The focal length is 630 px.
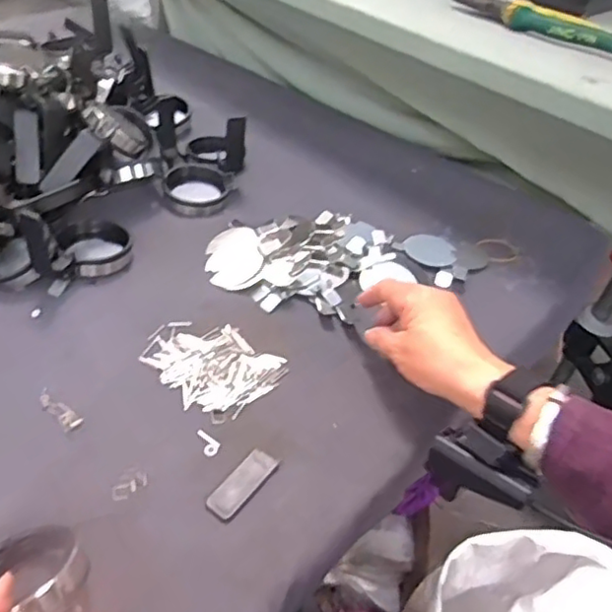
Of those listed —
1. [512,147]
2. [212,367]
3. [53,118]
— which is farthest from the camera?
[512,147]

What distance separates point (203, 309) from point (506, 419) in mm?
273

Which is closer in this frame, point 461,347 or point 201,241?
point 461,347

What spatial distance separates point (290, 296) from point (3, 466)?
0.893 feet

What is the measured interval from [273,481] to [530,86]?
42.2 cm

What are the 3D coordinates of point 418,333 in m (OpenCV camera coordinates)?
(0.081, 0.020, 0.459)

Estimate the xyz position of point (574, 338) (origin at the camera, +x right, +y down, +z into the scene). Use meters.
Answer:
(0.448, 0.053, 1.070)

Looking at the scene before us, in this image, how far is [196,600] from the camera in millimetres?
379

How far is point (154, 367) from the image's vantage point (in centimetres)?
50.7

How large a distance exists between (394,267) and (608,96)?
0.784ft

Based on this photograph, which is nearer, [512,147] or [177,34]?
[512,147]

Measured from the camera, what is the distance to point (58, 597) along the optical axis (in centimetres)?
34.5

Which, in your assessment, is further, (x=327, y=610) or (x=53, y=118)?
(x=327, y=610)

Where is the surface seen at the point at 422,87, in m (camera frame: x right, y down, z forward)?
(0.138, -0.261, 0.745)

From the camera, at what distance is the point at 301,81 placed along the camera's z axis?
100.3cm

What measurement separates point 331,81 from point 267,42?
0.138 meters

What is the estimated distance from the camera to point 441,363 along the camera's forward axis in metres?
0.444

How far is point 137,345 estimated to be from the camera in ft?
1.714

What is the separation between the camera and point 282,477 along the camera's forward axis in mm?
448

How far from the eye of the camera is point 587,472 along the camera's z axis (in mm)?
383

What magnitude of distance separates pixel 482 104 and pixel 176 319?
0.402 m

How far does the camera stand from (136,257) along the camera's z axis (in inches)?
23.94

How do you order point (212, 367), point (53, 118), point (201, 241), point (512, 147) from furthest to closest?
point (512, 147), point (201, 241), point (53, 118), point (212, 367)
